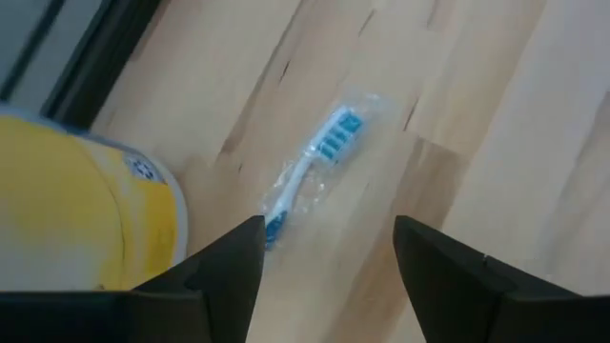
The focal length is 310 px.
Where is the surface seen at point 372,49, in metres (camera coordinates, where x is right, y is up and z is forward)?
(0.039, 0.075, 0.183)

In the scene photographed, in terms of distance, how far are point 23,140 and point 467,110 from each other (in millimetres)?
196

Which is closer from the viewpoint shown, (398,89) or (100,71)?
(398,89)

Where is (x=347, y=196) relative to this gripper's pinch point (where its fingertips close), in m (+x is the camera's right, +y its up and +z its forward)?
(0.012, 0.007, 0.063)

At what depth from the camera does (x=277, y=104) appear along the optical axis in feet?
0.620

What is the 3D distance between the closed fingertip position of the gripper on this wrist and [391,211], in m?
0.067

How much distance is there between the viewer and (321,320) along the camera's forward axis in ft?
0.539

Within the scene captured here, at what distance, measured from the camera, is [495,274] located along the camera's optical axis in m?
0.065

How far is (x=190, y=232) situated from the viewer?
0.610 ft

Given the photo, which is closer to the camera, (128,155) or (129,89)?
(128,155)

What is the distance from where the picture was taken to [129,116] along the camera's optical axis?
20.8 cm

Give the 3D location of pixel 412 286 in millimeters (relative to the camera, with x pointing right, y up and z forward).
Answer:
(31, -33, 91)

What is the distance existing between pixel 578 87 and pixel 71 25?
33.2cm

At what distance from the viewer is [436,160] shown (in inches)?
6.56

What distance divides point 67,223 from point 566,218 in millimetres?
215

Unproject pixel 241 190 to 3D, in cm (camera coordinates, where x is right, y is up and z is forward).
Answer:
(-3.9, -0.9, 18.4)

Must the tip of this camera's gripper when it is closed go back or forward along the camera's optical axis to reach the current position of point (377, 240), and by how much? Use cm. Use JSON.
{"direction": "forward", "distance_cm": 5.6}

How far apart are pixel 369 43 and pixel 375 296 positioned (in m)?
0.144

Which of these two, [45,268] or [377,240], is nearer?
[45,268]

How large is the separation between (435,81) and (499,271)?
133mm

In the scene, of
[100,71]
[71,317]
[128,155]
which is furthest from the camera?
[100,71]

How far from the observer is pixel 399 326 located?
15.7 cm

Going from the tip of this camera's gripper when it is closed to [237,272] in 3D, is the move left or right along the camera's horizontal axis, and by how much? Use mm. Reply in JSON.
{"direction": "left", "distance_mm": 26}

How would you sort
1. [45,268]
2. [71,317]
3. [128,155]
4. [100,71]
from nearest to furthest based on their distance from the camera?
[71,317], [45,268], [128,155], [100,71]

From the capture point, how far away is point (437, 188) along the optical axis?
16.4 cm

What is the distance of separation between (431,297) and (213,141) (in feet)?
0.506

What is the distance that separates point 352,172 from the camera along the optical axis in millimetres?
174
